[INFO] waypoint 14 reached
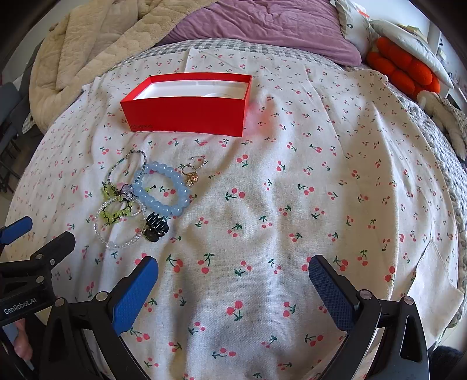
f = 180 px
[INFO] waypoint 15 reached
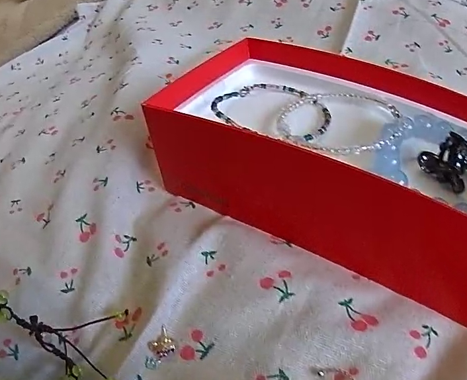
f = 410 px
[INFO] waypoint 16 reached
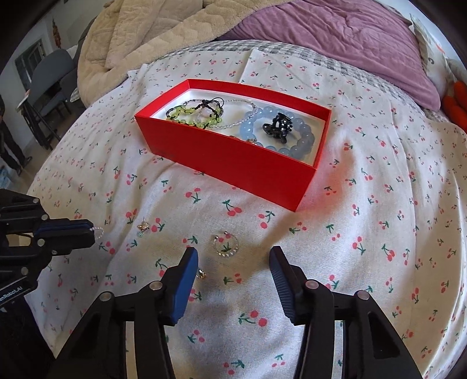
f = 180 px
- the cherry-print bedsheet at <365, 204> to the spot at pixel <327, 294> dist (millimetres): 117
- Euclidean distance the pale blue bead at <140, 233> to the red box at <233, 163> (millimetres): 101
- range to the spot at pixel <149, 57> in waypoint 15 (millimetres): 325
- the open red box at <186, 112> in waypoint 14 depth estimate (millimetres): 198
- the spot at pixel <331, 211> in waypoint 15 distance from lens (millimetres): 160
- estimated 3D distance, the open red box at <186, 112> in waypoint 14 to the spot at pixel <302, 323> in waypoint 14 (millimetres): 255
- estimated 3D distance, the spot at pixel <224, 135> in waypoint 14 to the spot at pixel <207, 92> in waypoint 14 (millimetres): 75
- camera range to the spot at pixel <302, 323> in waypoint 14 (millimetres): 117
